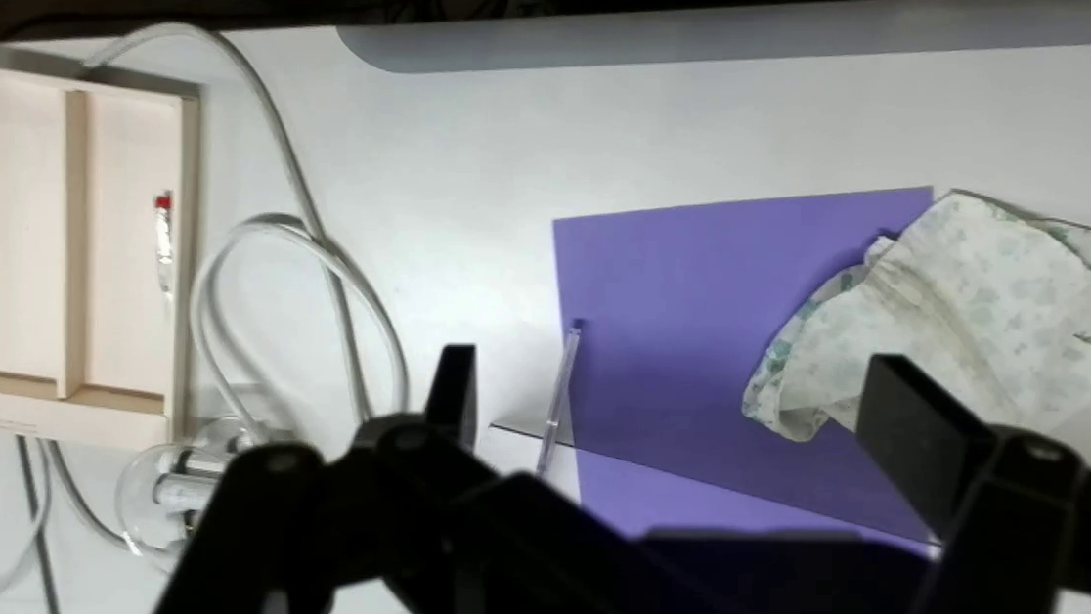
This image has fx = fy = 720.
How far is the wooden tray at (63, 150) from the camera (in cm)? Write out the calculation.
True size ≈ 28.8 cm
Opposite edges: (49, 437), (70, 80)
Size in the image = √((70 - 49)² + (437 - 80)²) = 358 px
Distance from the camera = focal length × true size / size in the image = 720 × 28.8 / 358 = 57.9 cm
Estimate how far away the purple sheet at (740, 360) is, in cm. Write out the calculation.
True size ≈ 22.0 cm
Opposite edges: (738, 491), (743, 202)
Size in the image = √((743 - 738)² + (491 - 202)²) = 289 px
Distance from the camera = focal length × true size / size in the image = 720 × 22.0 / 289 = 54.8 cm
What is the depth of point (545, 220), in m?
0.523
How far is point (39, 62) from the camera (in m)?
0.556
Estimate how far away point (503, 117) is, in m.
0.512
